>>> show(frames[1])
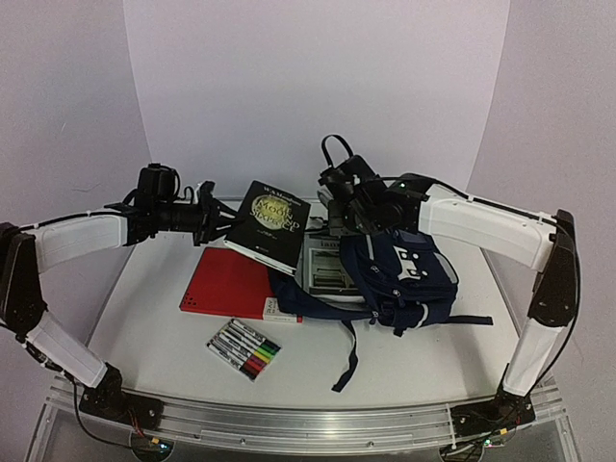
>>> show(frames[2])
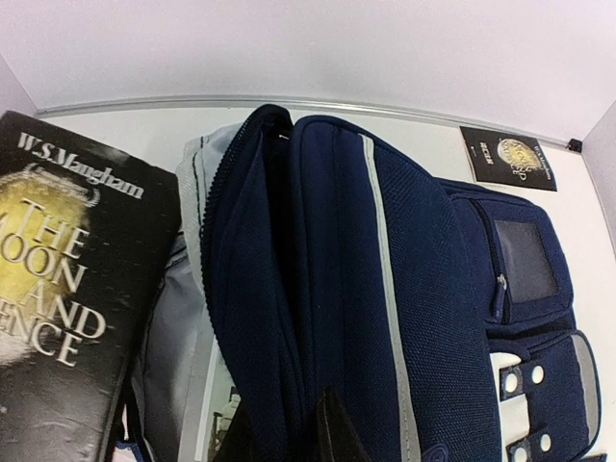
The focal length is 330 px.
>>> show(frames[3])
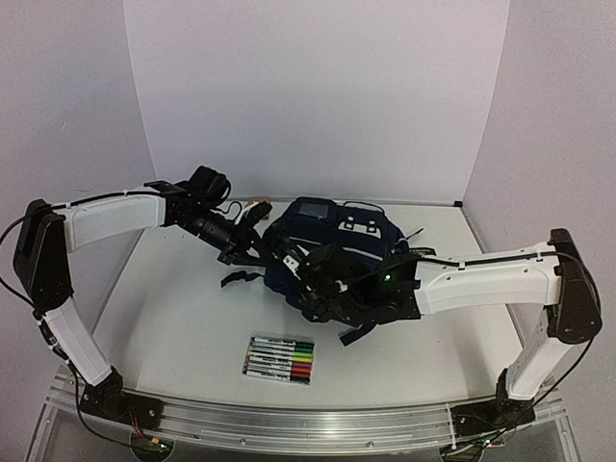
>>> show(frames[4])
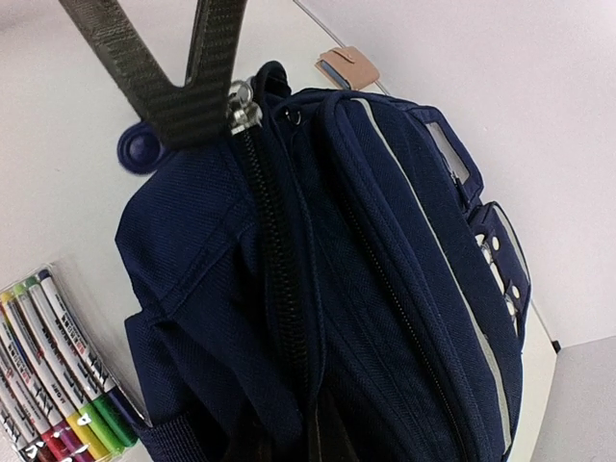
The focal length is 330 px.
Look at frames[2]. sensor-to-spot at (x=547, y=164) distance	43 cm
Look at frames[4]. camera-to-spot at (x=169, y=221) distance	10 cm
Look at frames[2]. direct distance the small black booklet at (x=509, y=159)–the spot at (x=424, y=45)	21 cm
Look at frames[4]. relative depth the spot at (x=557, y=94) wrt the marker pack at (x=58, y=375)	20 cm
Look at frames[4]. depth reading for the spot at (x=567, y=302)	53 cm
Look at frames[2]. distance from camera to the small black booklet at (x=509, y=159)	43 cm
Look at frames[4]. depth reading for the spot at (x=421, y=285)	12 cm
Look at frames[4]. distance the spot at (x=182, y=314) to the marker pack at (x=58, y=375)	18 cm
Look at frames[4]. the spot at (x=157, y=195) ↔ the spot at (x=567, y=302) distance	75 cm
